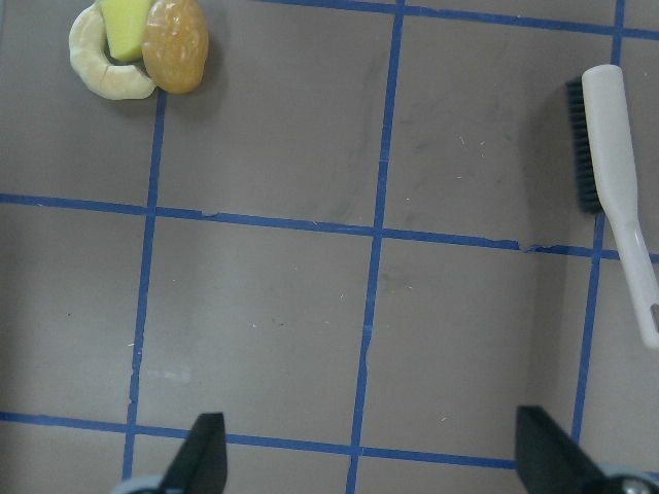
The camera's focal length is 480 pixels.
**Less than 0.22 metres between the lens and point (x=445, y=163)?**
no

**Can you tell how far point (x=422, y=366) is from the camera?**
0.514 metres

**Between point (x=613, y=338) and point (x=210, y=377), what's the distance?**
0.434 metres

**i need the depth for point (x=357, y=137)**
0.505 metres

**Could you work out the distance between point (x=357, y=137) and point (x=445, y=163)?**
0.096 metres

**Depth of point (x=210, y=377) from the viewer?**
0.515 metres

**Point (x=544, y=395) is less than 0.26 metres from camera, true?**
no

